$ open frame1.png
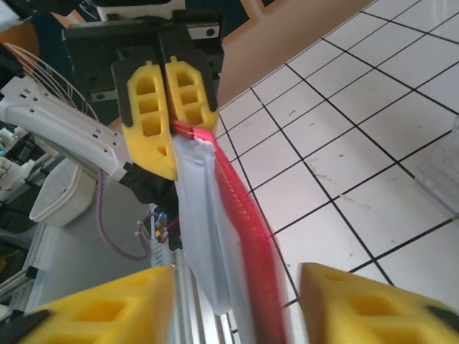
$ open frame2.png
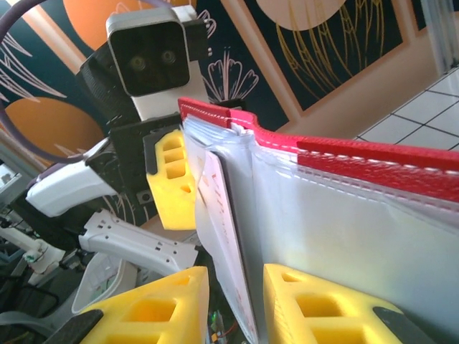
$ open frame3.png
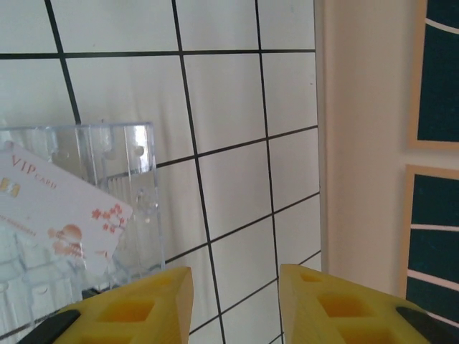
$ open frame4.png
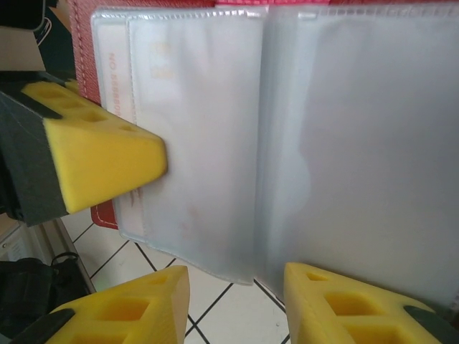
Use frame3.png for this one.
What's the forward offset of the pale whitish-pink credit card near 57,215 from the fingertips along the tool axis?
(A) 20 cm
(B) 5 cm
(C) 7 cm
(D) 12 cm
(C) 7 cm
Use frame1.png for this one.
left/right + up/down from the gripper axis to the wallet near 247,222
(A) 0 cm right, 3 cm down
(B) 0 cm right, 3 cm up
(B) 0 cm right, 3 cm up
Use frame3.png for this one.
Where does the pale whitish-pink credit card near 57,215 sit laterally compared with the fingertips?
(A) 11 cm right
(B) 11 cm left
(B) 11 cm left
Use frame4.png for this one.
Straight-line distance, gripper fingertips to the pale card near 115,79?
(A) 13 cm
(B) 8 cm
(B) 8 cm
